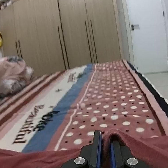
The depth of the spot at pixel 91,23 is one hundred ninety-seven centimetres.
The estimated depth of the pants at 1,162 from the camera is twenty-four centimetres.
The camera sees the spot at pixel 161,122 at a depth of twenty-nine centimetres.
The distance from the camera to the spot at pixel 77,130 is thirty-five centimetres.
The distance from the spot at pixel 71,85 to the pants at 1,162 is sixty-three centimetres.
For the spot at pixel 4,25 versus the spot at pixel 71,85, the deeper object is the spot at pixel 4,25.
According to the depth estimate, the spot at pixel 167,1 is one hundred ninety-seven centimetres from the camera.
